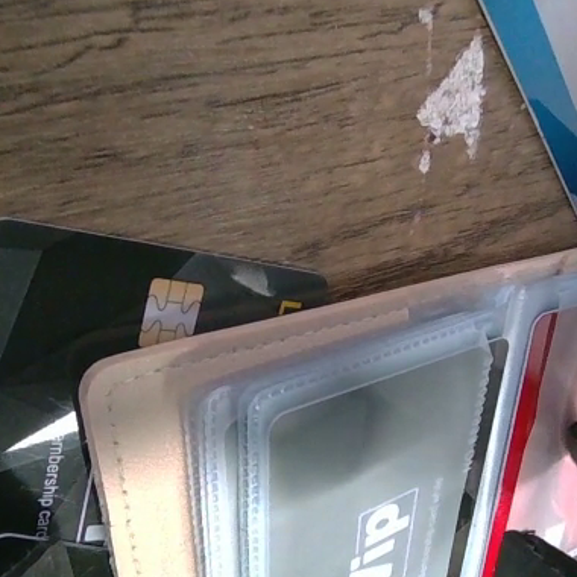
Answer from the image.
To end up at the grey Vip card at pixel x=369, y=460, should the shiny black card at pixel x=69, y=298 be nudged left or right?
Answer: right
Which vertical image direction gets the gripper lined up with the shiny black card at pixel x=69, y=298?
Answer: up
